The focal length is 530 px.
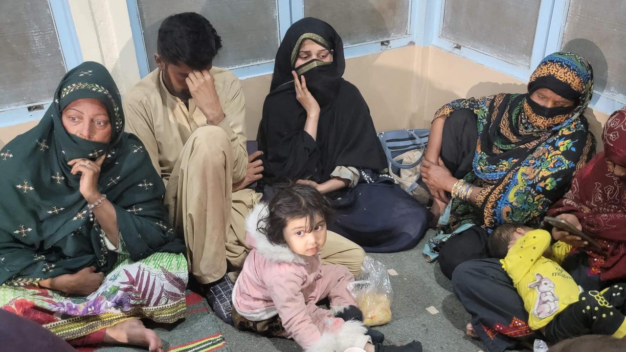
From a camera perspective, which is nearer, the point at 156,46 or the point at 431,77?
the point at 156,46

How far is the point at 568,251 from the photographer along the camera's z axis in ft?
7.01

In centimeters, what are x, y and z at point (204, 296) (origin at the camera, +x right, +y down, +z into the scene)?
(-48, 54, 237)

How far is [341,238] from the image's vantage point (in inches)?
94.7

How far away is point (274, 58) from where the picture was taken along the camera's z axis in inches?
119

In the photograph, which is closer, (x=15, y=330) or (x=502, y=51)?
(x=15, y=330)

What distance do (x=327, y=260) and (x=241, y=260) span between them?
0.38 metres

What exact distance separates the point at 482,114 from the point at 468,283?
0.88 metres

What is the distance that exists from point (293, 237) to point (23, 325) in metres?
0.88

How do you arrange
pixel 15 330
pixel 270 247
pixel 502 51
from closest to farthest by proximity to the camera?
pixel 15 330
pixel 270 247
pixel 502 51

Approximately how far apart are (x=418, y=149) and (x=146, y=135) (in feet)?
4.89

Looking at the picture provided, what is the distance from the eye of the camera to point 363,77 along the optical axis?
10.8 feet

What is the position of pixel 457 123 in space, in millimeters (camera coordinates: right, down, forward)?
(714, -260, 2615)

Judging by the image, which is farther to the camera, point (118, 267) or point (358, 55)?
point (358, 55)

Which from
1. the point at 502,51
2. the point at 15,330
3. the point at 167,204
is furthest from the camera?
the point at 502,51

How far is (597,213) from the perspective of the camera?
2031 mm

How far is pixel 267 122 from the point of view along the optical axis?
2734 millimetres

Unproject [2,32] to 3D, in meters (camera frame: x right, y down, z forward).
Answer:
(-1.37, -0.63, 2.33)

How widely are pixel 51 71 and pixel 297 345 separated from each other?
171 cm

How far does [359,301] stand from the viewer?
2.22 metres

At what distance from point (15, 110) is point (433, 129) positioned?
6.65 feet

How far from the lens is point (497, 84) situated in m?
2.92

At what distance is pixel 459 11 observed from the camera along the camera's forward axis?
3.15 metres
